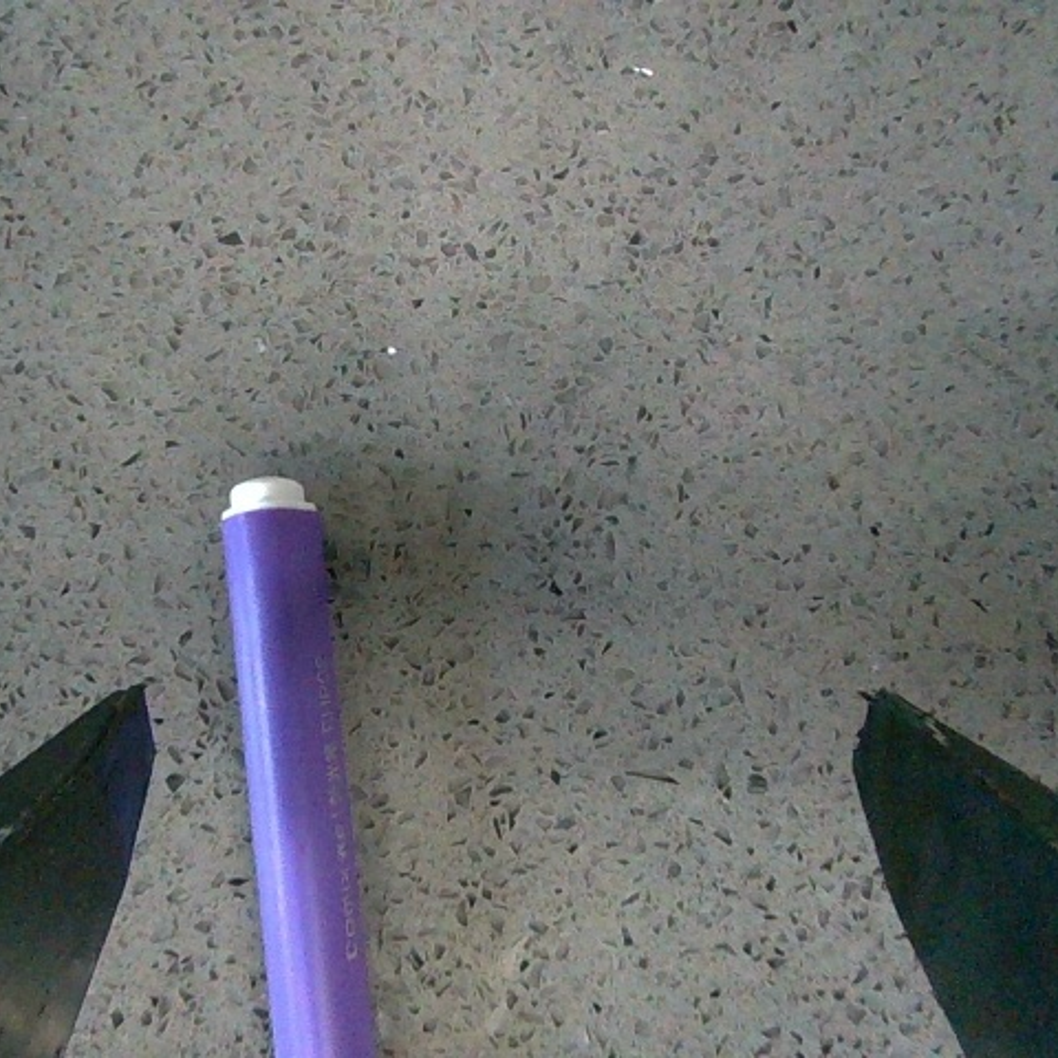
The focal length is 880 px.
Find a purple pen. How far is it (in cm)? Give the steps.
Pixel: (294, 739)
Edges: (247, 774), (344, 764)
Span in the image = sqrt((344 - 247)**2 + (774 - 764)**2) = 98 px
Physical span ~ 1.5 cm
Distance from the camera = focal length * physical span / span in the image = 880 * 1.5 / 98 = 13.5 cm
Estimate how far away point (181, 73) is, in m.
0.164
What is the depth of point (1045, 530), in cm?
15.0
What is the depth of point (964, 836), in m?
0.082
